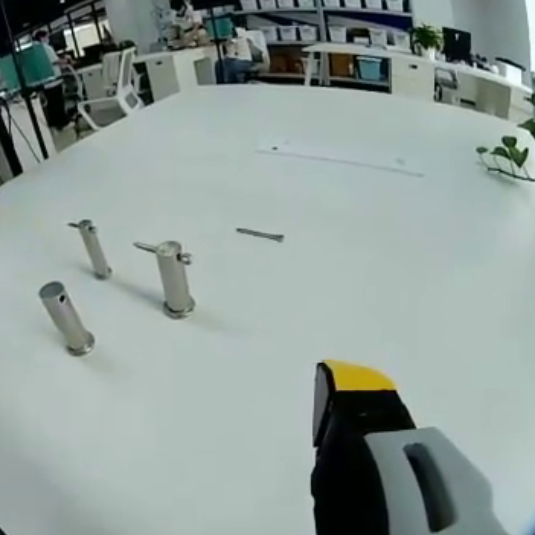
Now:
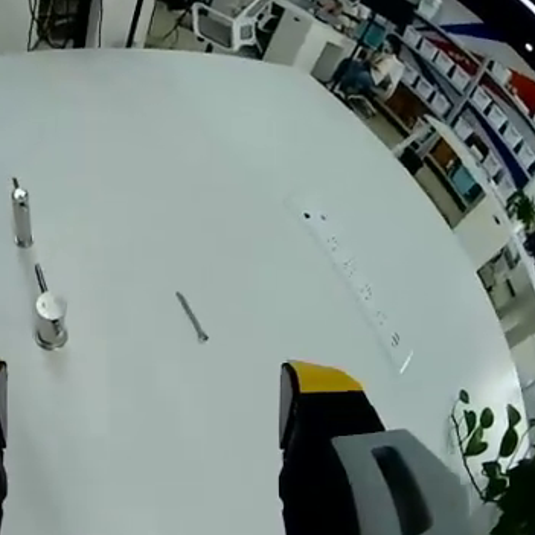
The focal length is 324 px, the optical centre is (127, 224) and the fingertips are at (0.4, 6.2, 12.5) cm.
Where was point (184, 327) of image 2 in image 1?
[261, 243]
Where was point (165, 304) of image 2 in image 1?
[236, 238]
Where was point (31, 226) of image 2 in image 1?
[103, 255]
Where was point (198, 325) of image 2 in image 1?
[269, 234]
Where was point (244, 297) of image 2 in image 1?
[281, 205]
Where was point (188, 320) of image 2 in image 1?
[259, 238]
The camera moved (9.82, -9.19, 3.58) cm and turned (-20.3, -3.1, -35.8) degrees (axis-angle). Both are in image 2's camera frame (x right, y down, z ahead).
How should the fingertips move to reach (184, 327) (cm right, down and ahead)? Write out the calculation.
Same point in image 1: (261, 243)
Lens distortion: small
With the camera's turn undone = (261, 243) rotated by (20.3, 3.1, 35.8) degrees = (278, 216)
Shift in y = 216 − 327 = -111 px
Pixels from centre = 216 − 224 = -8 px
Depth = (focal length × move down − pixels from centre × move ahead) ÷ shift = (324 × (-9.19) − (-8) × 3.58) ÷ (-111) = (-2977.56 − (-28.64)) ÷ (-111) = -2948.92 ÷ (-111) = 26.6 cm
Right of the camera ≈ 4.9 cm
Down from the camera ≈ 8.9 cm
From the fingertips = (right, down, depth) − fingertips = (4.9, 8.9, 26.6) − (0.4, 6.2, 12.5) = (4.5, 2.7, 14.1) cm
Between the fingers? no
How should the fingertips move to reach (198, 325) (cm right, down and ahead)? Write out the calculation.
Same point in image 1: (269, 234)
Lens distortion: small
With the camera's turn undone = (269, 234) rotated by (20.3, 3.1, 35.8) degrees = (291, 214)
Shift in y = 214 − 325 = -111 px
Pixels from centre = 214 − 224 = -10 px
Depth = (focal length × move down − pixels from centre × move ahead) ÷ shift = (324 × (-9.19) − (-10) × 3.58) ÷ (-111) = (-2977.56 − (-35.8)) ÷ (-111) = -2941.76 ÷ (-111) = 26.5 cm
Right of the camera ≈ 6.2 cm
Down from the camera ≈ 8.8 cm
From the fingertips = (right, down, depth) − fingertips = (6.2, 8.8, 26.5) − (0.4, 6.2, 12.5) = (5.8, 2.6, 14.0) cm
Between the fingers? no
